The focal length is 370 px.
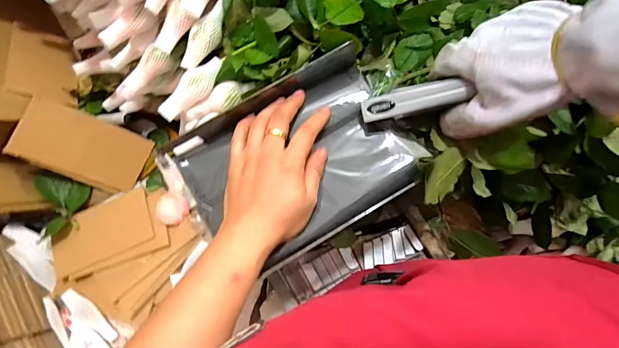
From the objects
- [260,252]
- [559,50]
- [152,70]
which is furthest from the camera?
[152,70]

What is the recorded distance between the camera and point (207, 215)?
1.234ft

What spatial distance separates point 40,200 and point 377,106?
0.498 m

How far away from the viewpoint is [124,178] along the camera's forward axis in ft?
1.749

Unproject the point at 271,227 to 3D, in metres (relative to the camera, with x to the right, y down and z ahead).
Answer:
(-0.032, 0.046, 0.318)

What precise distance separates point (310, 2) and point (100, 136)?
341 mm

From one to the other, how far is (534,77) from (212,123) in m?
0.274

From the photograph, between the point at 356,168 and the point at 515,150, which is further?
the point at 356,168

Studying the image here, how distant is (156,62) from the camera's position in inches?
16.77

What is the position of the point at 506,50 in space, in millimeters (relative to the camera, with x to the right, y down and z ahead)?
(148, -93, 278)

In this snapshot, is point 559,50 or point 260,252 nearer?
point 559,50

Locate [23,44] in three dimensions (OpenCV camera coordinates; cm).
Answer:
(-40.8, -18.5, 52.6)

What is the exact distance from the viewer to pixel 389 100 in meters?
0.342

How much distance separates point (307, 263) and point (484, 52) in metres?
0.335

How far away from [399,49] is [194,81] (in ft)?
0.734

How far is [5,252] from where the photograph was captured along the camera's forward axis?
19.56 inches

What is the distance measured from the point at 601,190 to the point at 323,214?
36.8cm

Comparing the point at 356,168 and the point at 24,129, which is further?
the point at 24,129

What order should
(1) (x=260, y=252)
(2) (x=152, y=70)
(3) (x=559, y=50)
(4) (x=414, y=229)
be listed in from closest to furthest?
(3) (x=559, y=50), (1) (x=260, y=252), (2) (x=152, y=70), (4) (x=414, y=229)

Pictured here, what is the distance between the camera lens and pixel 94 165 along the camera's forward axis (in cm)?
51.5

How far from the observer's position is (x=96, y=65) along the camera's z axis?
0.519 m

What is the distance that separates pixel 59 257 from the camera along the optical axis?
50.9 cm

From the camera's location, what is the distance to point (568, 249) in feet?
1.805
